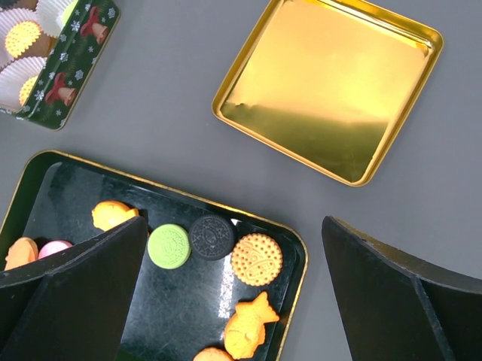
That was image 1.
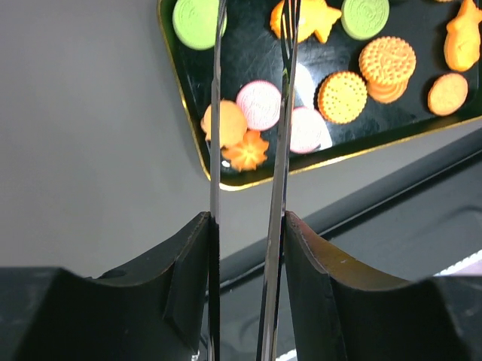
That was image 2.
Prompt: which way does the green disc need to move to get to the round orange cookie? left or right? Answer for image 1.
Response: Right.

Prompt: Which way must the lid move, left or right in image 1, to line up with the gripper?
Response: Left.

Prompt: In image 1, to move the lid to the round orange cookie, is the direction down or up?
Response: Down.

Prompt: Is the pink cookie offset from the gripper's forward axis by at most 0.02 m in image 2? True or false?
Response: False.

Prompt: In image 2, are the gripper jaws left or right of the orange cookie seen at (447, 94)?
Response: Left.

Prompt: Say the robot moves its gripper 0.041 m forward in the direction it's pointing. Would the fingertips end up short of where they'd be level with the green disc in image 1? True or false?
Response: True.

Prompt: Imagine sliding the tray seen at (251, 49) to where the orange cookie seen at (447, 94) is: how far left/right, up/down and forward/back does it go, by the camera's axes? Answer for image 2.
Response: 0.20 m right; 0.03 m down; 0.03 m forward.

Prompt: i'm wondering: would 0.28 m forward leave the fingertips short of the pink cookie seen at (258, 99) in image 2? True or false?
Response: False.

